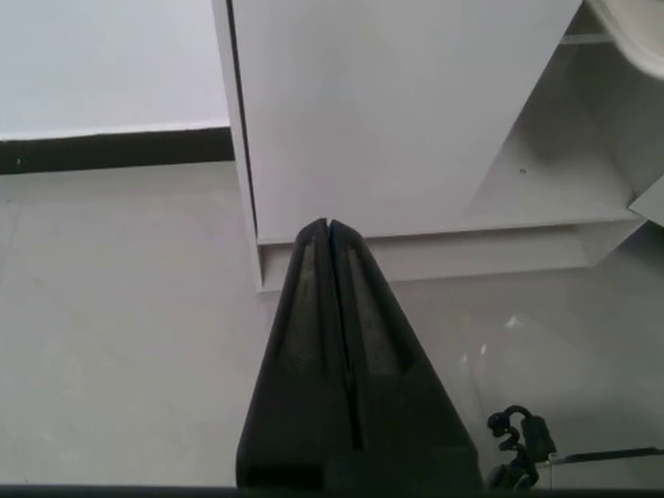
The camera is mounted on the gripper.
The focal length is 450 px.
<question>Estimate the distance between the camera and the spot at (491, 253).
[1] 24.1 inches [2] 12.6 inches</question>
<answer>1</answer>
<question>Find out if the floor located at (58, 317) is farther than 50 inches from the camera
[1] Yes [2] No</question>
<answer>2</answer>
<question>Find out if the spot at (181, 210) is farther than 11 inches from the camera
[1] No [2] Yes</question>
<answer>2</answer>
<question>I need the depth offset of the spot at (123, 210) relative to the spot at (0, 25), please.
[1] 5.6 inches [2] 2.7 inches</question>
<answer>1</answer>
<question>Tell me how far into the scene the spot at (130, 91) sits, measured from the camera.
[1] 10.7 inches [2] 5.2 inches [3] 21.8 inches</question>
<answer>3</answer>
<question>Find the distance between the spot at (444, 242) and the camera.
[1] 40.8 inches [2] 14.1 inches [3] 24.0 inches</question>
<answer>3</answer>
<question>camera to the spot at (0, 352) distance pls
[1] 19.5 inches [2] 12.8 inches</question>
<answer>1</answer>
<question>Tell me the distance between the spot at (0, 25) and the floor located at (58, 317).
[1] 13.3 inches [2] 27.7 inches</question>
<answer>1</answer>
